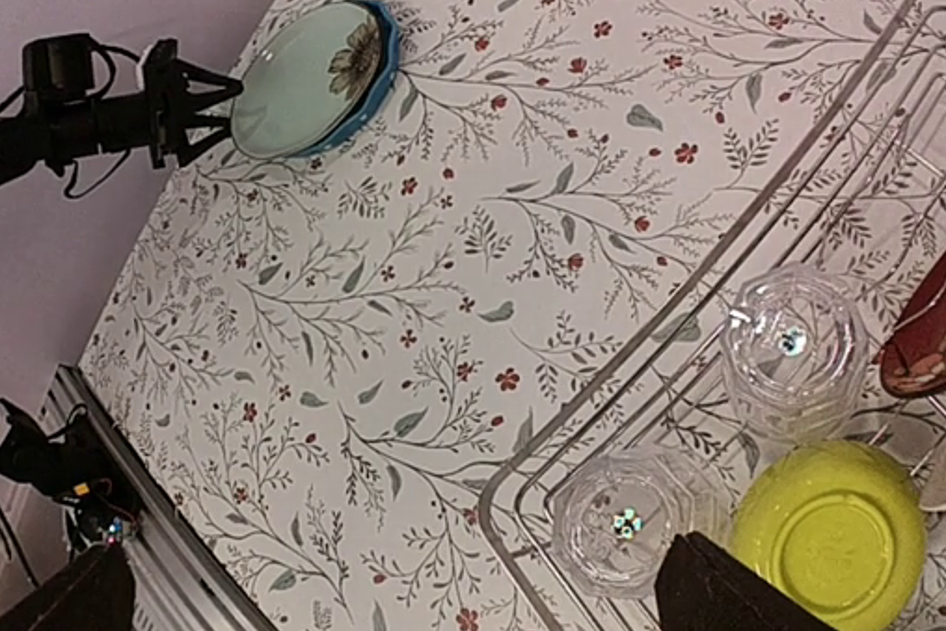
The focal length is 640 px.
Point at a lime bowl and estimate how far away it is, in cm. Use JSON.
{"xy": [827, 527], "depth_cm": 21.8}
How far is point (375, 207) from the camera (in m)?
0.56
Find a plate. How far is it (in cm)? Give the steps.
Position in the image: (315, 71)
Endpoints: (239, 147), (373, 13)
Apparent span = sqrt((373 - 239)^2 + (147 - 13)^2) = 190 px
Physical span ≈ 20.0 cm
Depth = focal length * physical span / apparent span = 640 * 20.0 / 190 = 67.4 cm
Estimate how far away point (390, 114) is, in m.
0.59
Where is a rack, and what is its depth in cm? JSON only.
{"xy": [870, 198], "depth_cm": 31.2}
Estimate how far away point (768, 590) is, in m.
0.07
